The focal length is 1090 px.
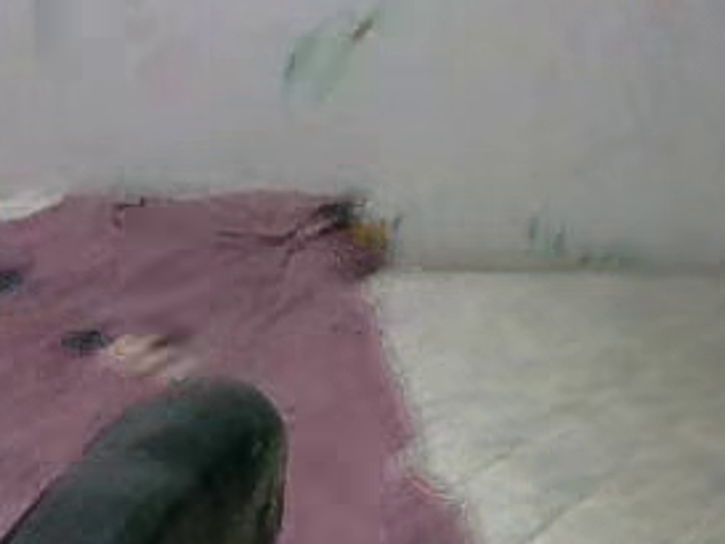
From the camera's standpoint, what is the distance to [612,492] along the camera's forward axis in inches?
35.80

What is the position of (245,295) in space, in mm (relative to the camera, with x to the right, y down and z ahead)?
(-125, 29, 1239)

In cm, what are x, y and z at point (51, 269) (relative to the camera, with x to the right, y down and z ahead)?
(-32.5, 0.1, 123.7)

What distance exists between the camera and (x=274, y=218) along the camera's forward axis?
53.80 inches

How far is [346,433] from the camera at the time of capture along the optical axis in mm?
954

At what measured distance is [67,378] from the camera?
1038 mm

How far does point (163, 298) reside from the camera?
3.965 ft

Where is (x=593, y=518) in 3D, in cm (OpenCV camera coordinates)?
(19.0, 20.5, 86.8)

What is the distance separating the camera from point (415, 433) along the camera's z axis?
1.001 meters

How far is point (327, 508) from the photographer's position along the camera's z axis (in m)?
0.848

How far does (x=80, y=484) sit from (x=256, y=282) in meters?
1.192

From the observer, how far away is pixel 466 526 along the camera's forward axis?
0.849m

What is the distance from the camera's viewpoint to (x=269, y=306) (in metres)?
1.219

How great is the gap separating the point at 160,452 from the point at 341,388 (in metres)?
0.956

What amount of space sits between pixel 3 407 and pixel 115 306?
0.214 meters
